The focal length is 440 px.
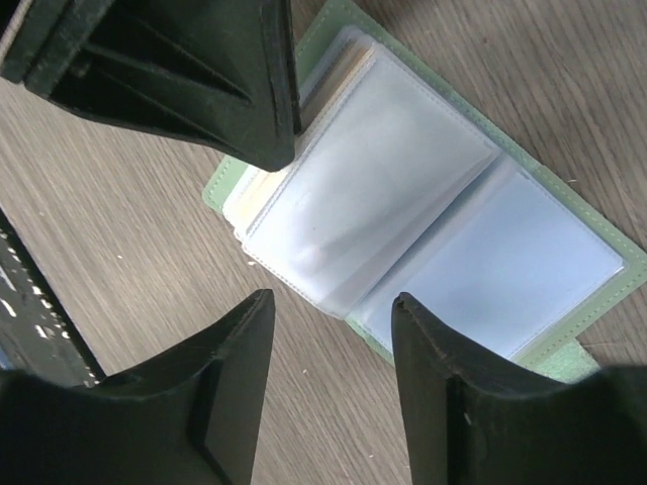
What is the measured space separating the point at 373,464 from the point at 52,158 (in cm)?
23.1

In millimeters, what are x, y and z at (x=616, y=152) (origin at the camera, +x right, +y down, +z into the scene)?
(106, -33, 153)

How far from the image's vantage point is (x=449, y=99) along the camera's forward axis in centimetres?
16.4

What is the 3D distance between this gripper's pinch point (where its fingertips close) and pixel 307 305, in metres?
0.062

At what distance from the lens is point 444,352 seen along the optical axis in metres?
0.090

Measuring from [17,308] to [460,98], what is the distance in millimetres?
279

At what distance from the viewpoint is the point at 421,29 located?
0.163m

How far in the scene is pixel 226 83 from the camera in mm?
124

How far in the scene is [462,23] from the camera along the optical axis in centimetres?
15.8

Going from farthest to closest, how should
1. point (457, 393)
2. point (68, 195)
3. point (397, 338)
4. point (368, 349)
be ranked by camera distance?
1. point (68, 195)
2. point (368, 349)
3. point (397, 338)
4. point (457, 393)

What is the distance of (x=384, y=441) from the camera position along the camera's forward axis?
0.217 meters

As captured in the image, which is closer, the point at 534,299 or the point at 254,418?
the point at 254,418

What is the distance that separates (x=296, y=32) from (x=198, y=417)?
15.4 cm

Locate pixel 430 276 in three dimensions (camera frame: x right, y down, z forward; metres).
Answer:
(0.043, 0.014, 0.175)

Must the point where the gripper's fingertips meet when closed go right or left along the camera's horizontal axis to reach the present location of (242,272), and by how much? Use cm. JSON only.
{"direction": "left", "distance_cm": 4.2}

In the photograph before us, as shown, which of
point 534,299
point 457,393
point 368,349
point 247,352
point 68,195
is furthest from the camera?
point 68,195

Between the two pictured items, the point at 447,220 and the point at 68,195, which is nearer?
the point at 447,220

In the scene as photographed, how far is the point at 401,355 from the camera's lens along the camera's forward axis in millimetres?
125

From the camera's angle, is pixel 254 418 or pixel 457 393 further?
pixel 254 418

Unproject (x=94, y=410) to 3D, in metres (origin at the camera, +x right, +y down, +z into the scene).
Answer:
(-0.023, 0.017, 0.045)

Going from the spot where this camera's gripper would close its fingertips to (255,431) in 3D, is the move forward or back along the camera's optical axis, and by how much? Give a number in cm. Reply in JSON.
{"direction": "back", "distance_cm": 2.8}

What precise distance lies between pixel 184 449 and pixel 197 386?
0.034 ft

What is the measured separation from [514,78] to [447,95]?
0.080ft

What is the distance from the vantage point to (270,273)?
0.693 ft

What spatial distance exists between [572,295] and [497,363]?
10.3 cm

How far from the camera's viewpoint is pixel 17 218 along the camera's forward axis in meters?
0.252

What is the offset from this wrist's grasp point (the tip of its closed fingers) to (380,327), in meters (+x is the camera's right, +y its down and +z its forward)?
(0.023, 0.017, 0.040)
